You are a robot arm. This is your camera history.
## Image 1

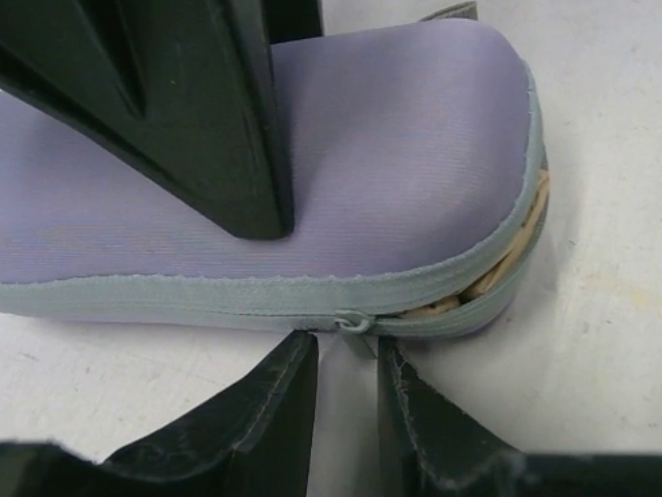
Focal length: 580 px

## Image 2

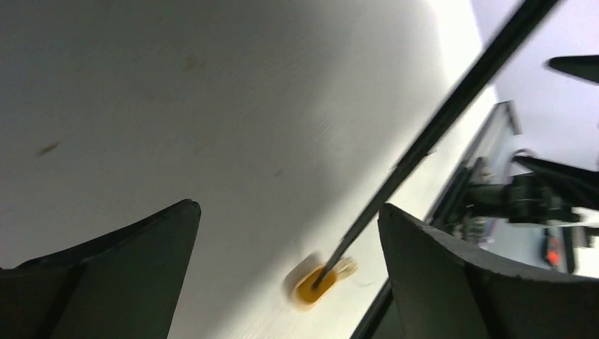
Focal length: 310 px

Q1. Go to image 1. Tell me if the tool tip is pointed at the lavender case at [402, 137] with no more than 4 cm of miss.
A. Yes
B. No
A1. B

